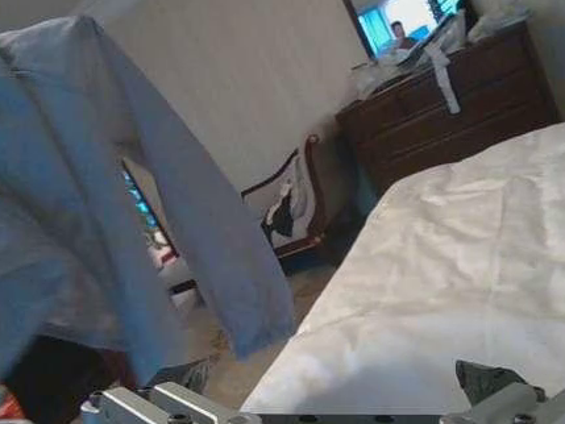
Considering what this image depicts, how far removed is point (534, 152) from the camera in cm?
134.0

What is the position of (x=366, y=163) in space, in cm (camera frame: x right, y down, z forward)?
(54.2, -30.2, 331.7)

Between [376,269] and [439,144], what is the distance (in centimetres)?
217.3

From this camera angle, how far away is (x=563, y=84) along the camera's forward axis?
10.295 feet

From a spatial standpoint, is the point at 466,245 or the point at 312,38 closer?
the point at 466,245

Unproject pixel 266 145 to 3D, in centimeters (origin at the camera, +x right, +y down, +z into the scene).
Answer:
(-11.9, -51.2, 410.5)

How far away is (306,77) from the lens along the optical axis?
3785mm

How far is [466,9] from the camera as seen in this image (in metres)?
3.17

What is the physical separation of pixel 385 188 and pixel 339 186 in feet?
1.01

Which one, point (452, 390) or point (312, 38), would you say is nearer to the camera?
point (452, 390)

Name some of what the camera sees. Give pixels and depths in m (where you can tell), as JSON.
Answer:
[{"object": "clothes", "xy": [53, 195]}, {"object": "bed", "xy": [552, 195], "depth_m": 1.009}]

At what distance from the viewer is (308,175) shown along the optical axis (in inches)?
126.67

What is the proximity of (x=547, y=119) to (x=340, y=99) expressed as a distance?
1.44 metres

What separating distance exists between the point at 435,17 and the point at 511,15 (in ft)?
2.05

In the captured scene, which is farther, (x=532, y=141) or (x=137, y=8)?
(x=137, y=8)

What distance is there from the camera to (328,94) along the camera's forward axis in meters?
3.76

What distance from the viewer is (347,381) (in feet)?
2.41

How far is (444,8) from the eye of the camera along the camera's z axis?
127.51 inches
